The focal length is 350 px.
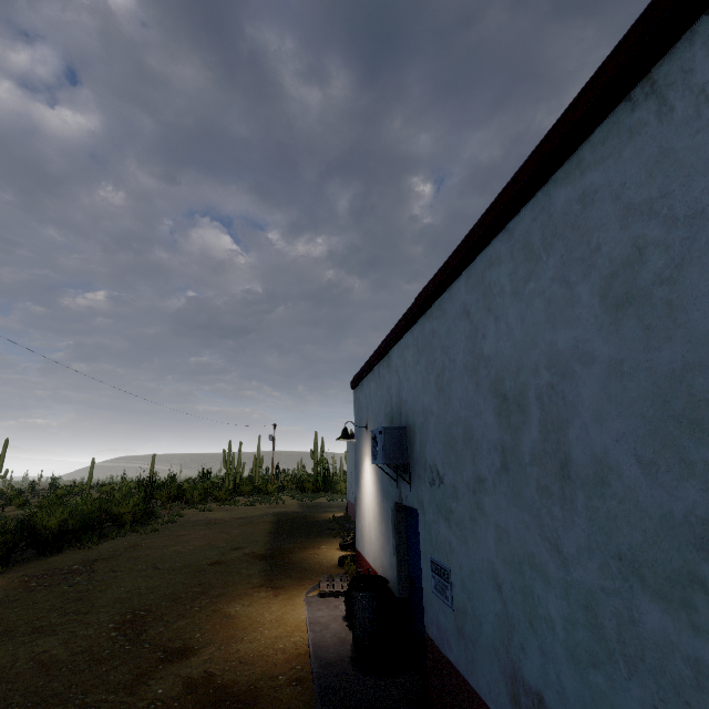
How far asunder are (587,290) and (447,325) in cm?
203

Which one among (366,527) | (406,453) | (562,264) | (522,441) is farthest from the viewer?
(366,527)

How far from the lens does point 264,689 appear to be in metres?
4.72

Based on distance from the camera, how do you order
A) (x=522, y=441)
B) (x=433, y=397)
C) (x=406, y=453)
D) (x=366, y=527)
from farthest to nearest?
(x=366, y=527) > (x=406, y=453) > (x=433, y=397) > (x=522, y=441)

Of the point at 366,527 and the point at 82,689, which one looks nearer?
the point at 82,689

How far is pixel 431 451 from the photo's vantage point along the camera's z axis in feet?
14.8

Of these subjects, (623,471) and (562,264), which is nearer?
(623,471)

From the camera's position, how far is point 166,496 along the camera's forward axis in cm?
2905

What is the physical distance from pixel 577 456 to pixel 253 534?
51.3 feet

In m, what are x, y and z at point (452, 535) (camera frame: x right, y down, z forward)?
(1.07, 1.97, 3.86)

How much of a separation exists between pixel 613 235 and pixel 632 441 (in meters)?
1.17

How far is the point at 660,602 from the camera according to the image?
5.65 ft

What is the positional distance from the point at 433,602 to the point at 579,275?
4.04 m

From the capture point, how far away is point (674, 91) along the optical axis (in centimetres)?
176

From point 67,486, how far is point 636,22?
278ft

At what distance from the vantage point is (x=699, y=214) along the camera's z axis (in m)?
1.62

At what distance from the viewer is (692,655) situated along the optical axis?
158 centimetres

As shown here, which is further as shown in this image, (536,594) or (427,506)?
(427,506)

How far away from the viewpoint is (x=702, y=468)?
1.57 metres

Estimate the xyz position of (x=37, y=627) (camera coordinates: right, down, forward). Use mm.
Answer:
(-5886, 5064, 6574)

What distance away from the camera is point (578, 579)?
7.22ft

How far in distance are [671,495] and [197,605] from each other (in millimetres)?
8749

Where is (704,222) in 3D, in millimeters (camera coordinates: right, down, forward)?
(1583, -600, 1605)
